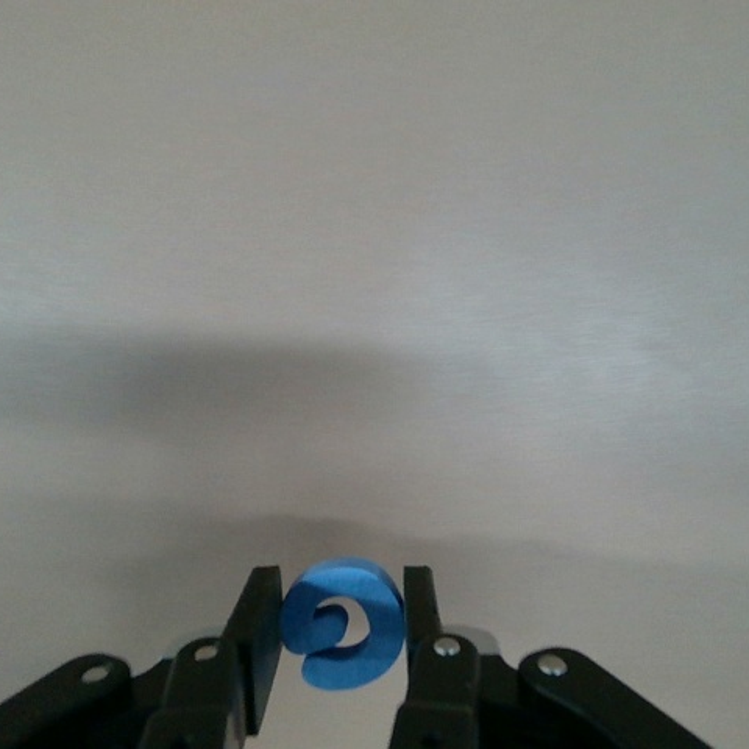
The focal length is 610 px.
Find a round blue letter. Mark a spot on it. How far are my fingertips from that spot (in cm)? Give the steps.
Where the fingertips would meet: pixel (341, 596), depth ≈ 16.4 cm
Round blue letter: pixel (342, 623), depth ≈ 15.0 cm
Ahead = object depth - fingertip depth = 15.0 - 16.4 = -1.4 cm
Right of the fingertips ≈ 0.1 cm
Down from the fingertips ≈ 0.2 cm
Total distance = √(ahead² + right² + down²) = √((-1.4)² + 0.1² + 0.2²) = 1.4 cm
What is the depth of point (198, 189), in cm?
20.6
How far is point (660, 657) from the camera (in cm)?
21.0
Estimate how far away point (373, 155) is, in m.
0.206
